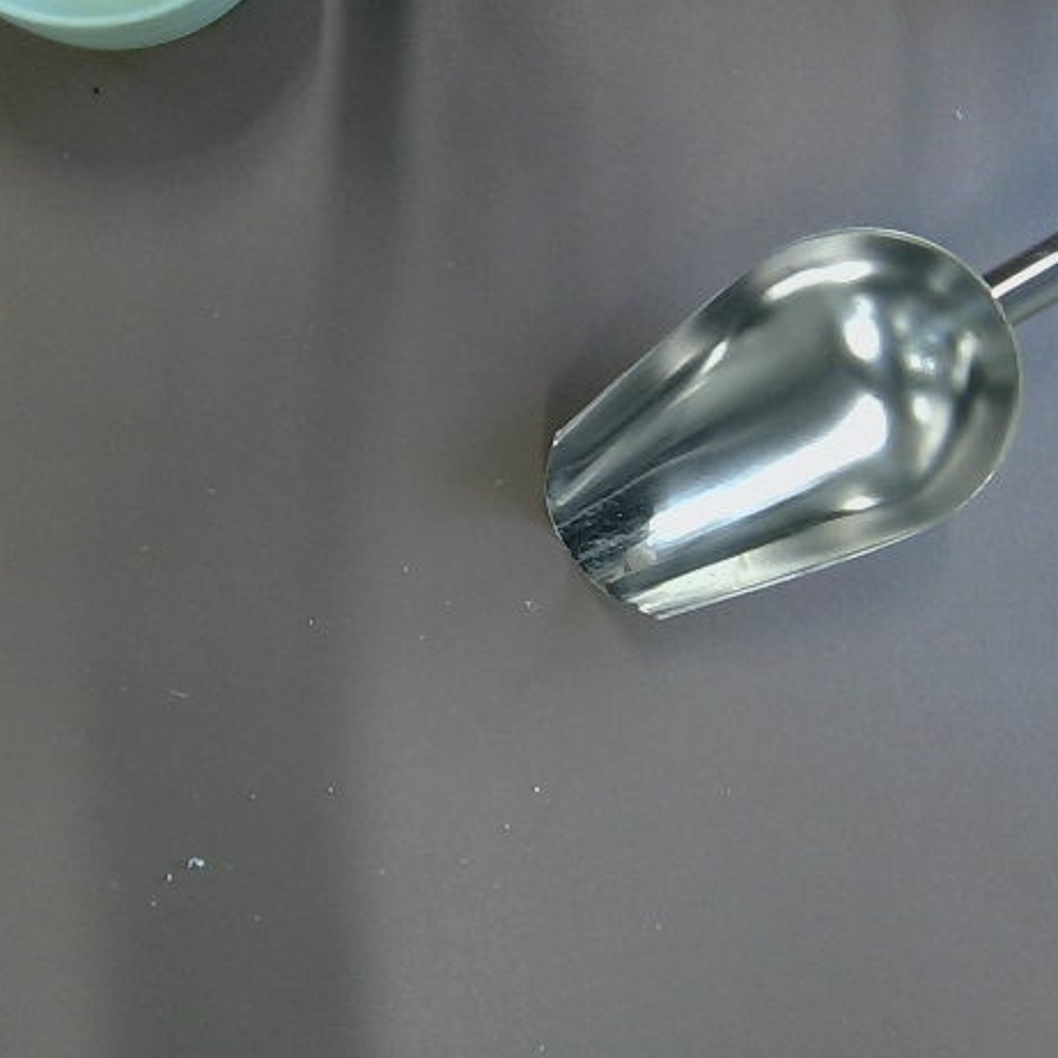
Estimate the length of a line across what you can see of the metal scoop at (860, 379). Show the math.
Physical size: about 9.7 cm
Endpoints: (814, 238), (912, 534)
Size in the image = sqrt((912 - 814)^2 + (534 - 238)^2) = 312 px
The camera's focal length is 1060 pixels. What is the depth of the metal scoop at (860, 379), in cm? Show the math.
Depth = focal length * physical size / size in the image = 1060 * 9.7 / 312 = 33.0 cm
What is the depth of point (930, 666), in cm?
36.0
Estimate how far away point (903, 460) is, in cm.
33.4
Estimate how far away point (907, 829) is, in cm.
35.8
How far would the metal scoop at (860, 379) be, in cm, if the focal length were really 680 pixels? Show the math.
Depth = focal length * physical size / size in the image = 680 * 9.7 / 312 = 21.1 cm
